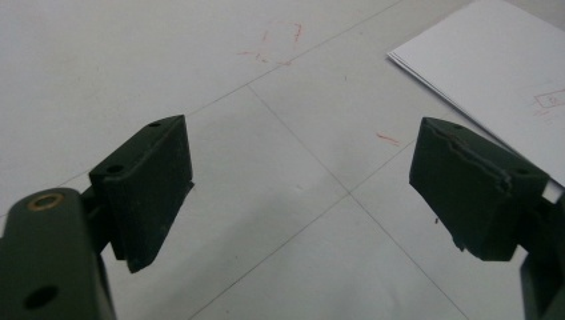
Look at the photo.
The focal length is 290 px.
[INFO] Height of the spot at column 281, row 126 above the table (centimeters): 0.0
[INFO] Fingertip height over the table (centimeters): 4.5
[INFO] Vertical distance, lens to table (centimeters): 13.7
